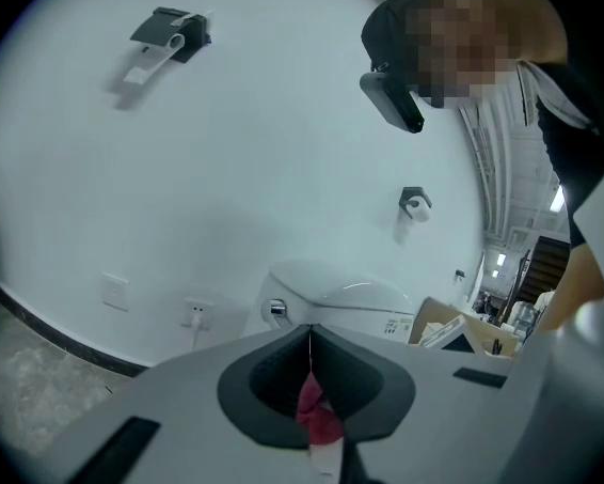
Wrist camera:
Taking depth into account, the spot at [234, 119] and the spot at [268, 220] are 11.6in apart.
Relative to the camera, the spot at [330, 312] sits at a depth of 8.2in.
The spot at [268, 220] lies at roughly 17.6in from the camera.
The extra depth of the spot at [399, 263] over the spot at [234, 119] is 17.4in.
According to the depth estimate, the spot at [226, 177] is 14.9in from the camera.
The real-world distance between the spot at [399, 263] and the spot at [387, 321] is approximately 23.6in.
